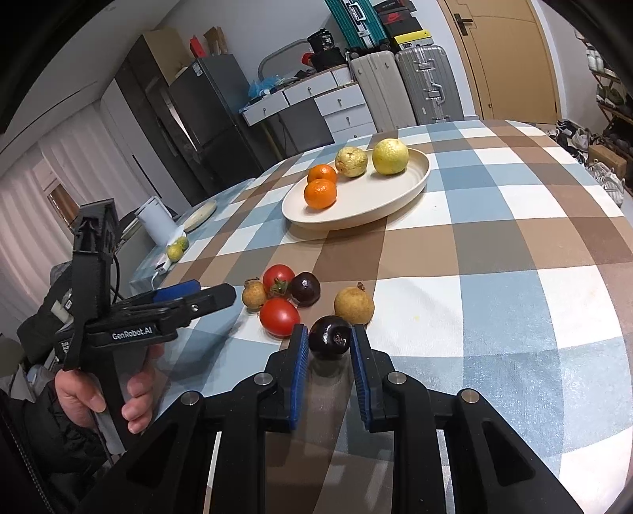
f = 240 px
**Question:** Would the dark purple fruit @ (304, 286) be too wide for fingers opened to 6 cm?
A. No B. Yes
**Answer:** A. No

**Question:** Okay, so there's the dark purple fruit @ (304, 286). Is the plate @ (370, 197) farther from the camera than that, or closer?
A. closer B. farther
**Answer:** B. farther

**Question:** As seen in the frame, should the plate @ (370, 197) be carried up or down to reach the dark purple fruit @ (304, 286)?
A. down B. up
**Answer:** A. down

